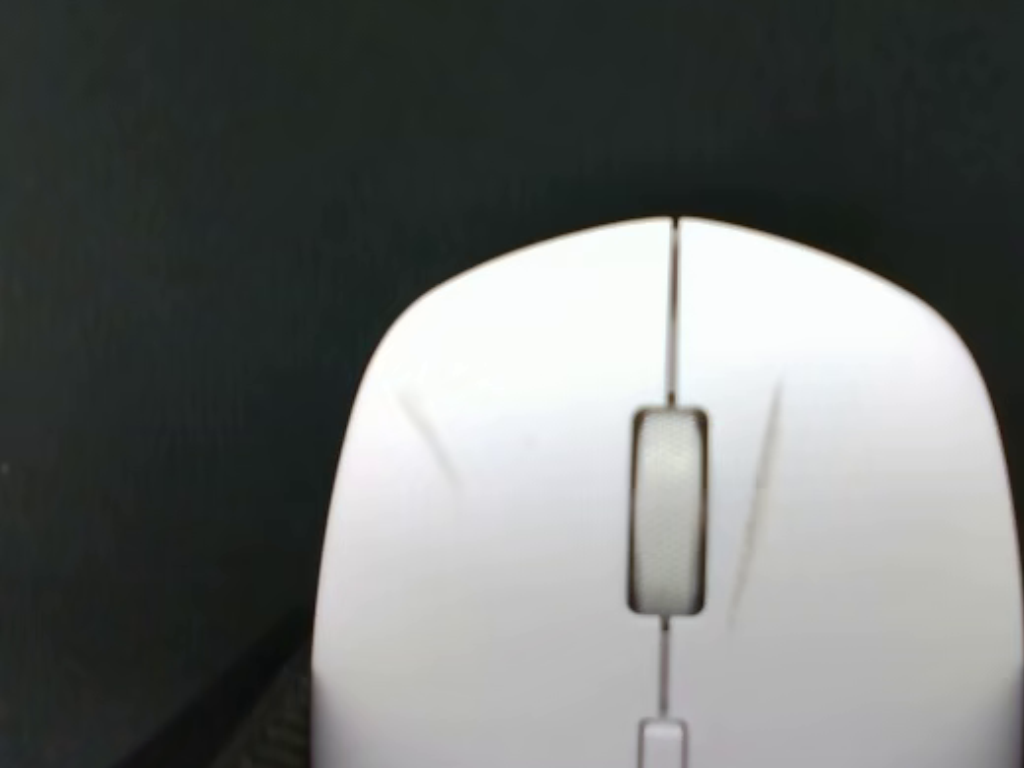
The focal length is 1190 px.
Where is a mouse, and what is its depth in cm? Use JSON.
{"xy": [672, 542], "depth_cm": 9.3}
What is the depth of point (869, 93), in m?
0.11
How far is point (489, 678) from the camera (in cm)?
9.2
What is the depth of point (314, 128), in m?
0.10
